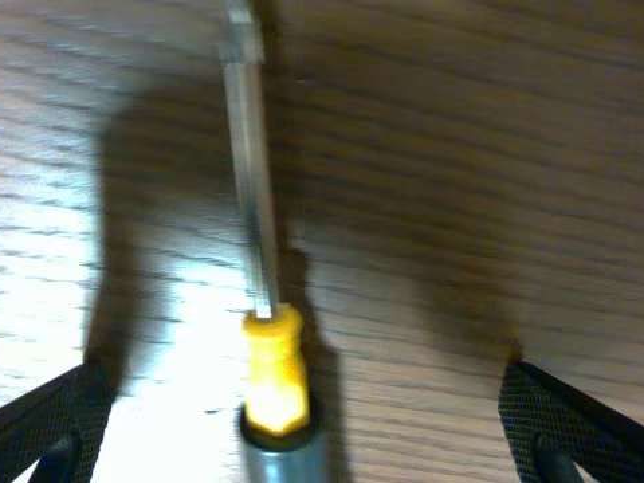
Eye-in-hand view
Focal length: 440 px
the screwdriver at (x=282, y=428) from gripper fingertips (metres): 0.013
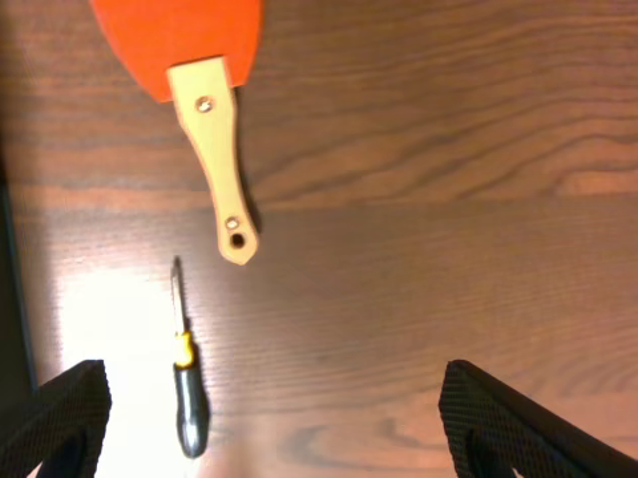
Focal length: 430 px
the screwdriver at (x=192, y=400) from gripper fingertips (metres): 0.237
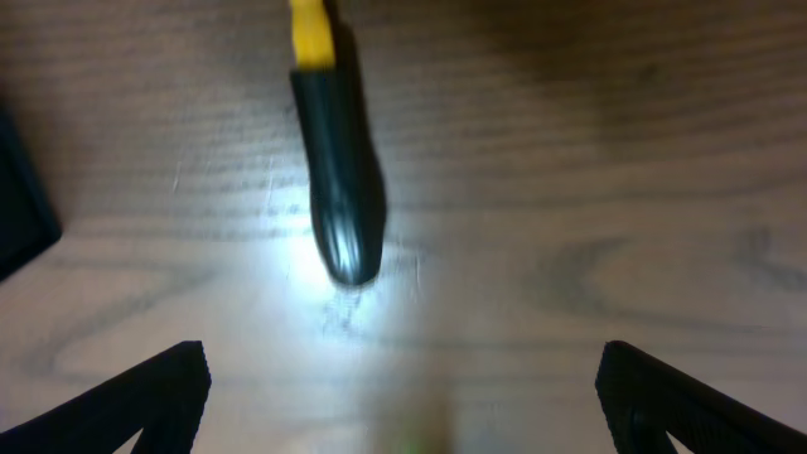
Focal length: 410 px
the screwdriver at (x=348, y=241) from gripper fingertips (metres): 0.053
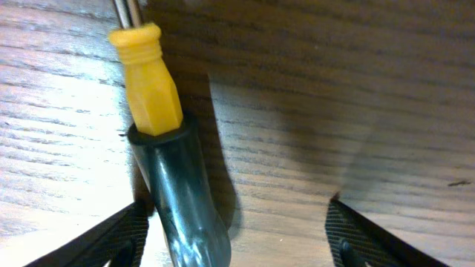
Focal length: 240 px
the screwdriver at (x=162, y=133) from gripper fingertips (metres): 0.053
